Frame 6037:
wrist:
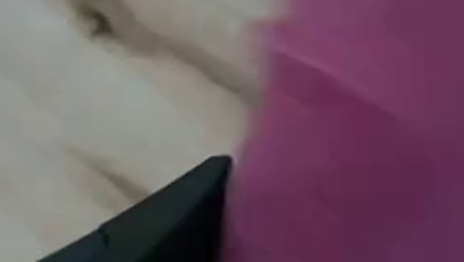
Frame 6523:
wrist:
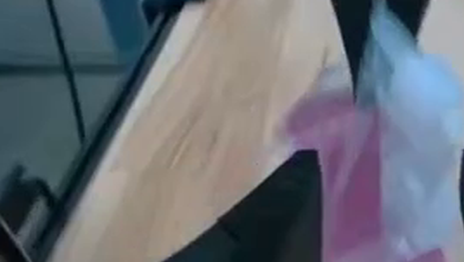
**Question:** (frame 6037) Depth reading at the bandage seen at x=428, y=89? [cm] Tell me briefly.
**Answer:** Roughly 8.6 centimeters from the viewpoint.

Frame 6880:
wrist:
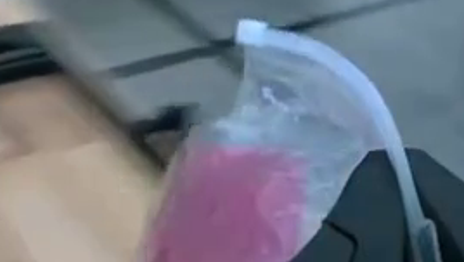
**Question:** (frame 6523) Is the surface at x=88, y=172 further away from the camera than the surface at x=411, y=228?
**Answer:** yes

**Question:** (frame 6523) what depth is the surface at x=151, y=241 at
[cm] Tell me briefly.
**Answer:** Somewhere near 30.9 centimeters.

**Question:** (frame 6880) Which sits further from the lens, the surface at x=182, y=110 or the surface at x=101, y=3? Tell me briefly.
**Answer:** That's the surface at x=101, y=3.

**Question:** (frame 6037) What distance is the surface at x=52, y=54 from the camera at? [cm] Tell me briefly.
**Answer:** It's 14.9 centimeters away.

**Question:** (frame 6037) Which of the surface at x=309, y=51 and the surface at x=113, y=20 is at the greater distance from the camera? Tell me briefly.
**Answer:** My answer is the surface at x=113, y=20.

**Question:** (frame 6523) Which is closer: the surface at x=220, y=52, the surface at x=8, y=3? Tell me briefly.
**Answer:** The surface at x=220, y=52 is nearer the lens.

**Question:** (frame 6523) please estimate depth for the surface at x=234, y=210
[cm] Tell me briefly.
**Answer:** 8.0 centimeters from the camera.

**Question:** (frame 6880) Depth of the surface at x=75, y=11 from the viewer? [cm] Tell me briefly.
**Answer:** Depth: 233.1 centimeters.

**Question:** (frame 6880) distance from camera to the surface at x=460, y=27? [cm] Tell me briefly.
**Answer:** Approximately 281.1 centimeters.

